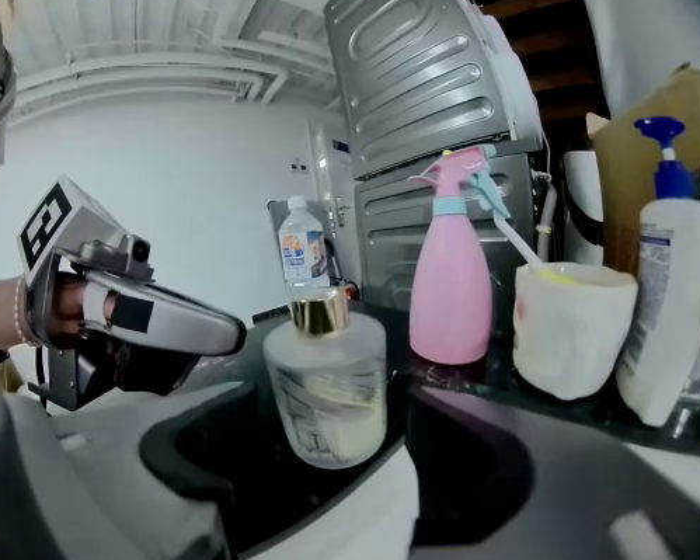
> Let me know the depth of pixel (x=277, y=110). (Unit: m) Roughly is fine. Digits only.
1.8
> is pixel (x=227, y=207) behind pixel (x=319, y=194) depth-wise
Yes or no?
No
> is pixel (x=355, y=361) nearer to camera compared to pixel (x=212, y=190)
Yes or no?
Yes
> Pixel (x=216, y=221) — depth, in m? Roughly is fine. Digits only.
1.5
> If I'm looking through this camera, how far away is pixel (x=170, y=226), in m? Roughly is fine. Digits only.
1.3
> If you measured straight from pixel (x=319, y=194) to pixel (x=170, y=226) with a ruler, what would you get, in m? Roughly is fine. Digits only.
1.5
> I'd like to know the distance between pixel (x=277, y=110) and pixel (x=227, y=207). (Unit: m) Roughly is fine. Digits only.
1.2
